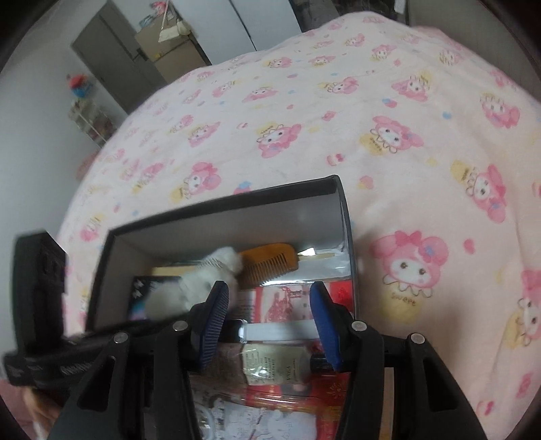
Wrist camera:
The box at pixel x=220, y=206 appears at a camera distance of 17.7 centimeters.
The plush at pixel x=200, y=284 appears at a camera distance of 16.2 centimeters.
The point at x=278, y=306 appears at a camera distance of 17.3 centimeters.
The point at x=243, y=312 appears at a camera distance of 18.3 centimeters.
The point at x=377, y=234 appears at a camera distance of 19.7 centimeters.
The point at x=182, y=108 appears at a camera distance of 58.4 centimeters.
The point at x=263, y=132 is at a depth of 35.0 centimeters.
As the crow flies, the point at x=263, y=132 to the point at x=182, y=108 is 44.2 centimeters.
